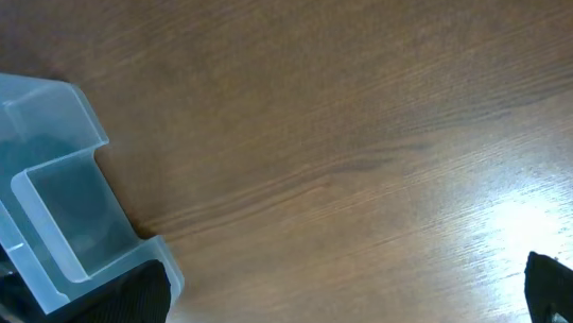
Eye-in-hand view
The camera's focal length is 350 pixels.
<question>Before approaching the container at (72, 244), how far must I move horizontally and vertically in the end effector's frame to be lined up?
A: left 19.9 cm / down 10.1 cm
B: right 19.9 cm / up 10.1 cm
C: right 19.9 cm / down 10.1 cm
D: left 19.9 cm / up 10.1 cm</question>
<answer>A</answer>
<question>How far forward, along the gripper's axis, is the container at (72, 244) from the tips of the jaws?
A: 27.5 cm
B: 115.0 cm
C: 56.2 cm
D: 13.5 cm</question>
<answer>D</answer>
